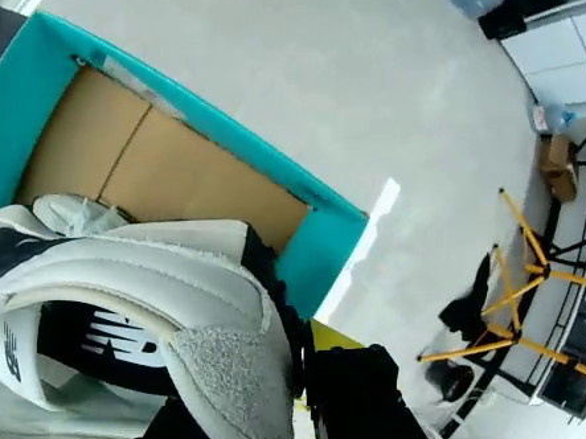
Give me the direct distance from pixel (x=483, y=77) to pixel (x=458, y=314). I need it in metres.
Best guess: 1.661 metres.

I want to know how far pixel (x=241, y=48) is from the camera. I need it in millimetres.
Somewhere near 1051 millimetres.

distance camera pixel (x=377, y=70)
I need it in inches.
Looks like 48.7 inches.

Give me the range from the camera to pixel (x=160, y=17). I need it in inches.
I'd say 36.4 inches.

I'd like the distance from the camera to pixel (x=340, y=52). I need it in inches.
About 46.3 inches.

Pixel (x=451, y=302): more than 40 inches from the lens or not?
yes

